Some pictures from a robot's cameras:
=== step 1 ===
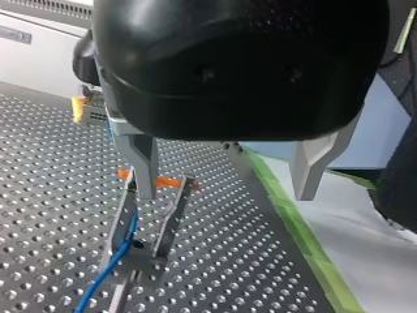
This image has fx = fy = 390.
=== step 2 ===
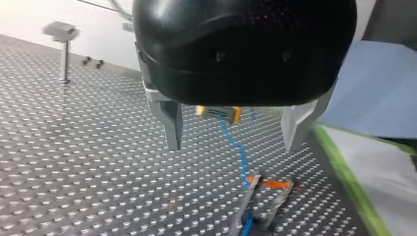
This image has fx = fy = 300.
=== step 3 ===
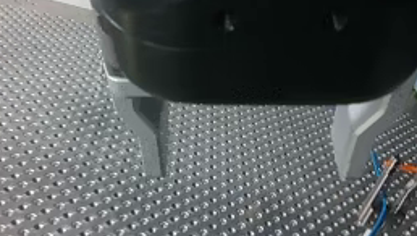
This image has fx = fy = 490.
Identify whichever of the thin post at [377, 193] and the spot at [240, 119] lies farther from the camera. the spot at [240, 119]
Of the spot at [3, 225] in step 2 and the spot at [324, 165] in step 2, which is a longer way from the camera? the spot at [324, 165] in step 2
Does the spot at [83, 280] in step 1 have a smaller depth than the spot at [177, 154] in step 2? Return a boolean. true
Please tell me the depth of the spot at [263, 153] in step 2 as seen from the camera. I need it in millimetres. 568 millimetres
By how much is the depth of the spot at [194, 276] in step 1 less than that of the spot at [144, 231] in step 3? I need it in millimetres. 78 millimetres
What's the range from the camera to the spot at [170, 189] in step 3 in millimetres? 525 millimetres
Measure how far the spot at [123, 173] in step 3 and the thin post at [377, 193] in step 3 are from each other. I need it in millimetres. 270 millimetres
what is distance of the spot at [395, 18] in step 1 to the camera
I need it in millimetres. 1168 millimetres
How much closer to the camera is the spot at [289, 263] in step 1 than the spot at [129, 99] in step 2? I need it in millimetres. 129 millimetres
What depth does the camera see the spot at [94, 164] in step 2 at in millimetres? 409 millimetres
